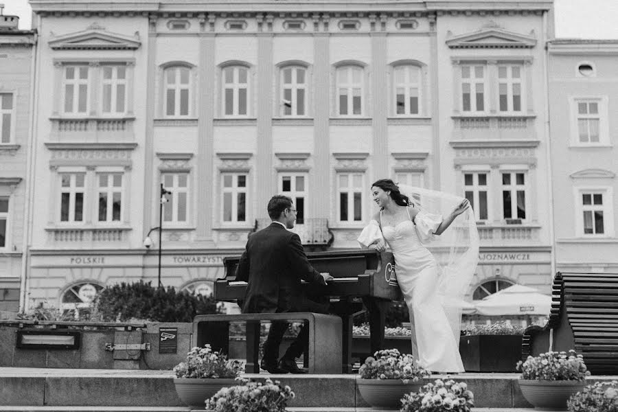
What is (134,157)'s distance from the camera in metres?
30.9

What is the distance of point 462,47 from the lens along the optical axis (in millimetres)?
31094

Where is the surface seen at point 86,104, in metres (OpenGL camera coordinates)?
(-7.42, 3.40, -31.22)

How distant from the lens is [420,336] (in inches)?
368

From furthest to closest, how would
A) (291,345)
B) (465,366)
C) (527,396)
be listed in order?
(465,366)
(291,345)
(527,396)

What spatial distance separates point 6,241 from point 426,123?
14.3 m

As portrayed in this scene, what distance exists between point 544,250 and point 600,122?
15.5 ft

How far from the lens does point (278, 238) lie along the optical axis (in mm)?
8961

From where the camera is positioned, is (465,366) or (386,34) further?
(386,34)

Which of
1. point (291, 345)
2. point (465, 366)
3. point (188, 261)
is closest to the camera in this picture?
point (291, 345)

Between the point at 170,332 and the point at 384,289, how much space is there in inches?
283

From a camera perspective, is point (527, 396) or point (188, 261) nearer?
point (527, 396)

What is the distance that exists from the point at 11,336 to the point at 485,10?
20.7 m

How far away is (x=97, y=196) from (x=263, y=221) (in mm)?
5494

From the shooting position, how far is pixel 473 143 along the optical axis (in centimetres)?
3066

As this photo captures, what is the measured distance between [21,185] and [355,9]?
41.0 ft

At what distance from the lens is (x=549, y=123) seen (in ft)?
101

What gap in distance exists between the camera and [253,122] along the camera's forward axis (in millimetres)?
31188

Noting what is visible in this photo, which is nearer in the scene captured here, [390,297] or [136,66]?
[390,297]

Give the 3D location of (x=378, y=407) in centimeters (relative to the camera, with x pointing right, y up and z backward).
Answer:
(55, -160, -743)

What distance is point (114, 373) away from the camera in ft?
33.4

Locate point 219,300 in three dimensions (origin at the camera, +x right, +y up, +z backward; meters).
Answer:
(-0.99, -1.05, -10.41)

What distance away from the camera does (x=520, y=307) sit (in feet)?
81.8
